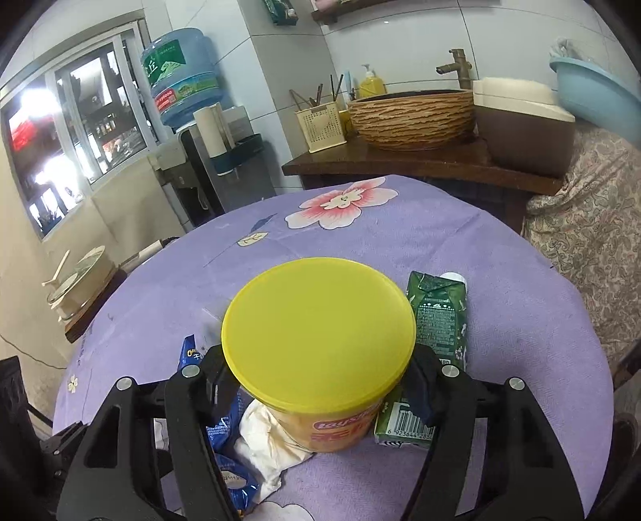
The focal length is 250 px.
Could you figure out which of point (164, 293) and point (207, 382) is farther away?
Answer: point (164, 293)
I'd like to know the distance between point (444, 341) and point (164, 293).
Answer: 36.7 cm
Distance from camera: which is greater, point (444, 341) or point (181, 281)?
Answer: point (181, 281)
Work out how far point (462, 386) is from the camera's viewpoint.
Answer: 6.4 cm
Would you say point (288, 82) is behind point (436, 305), depth-wise, from the camera's view? Yes or no?
Answer: yes
What is the direct line distance between point (288, 82) and point (436, 305)?
Answer: 86.4 cm
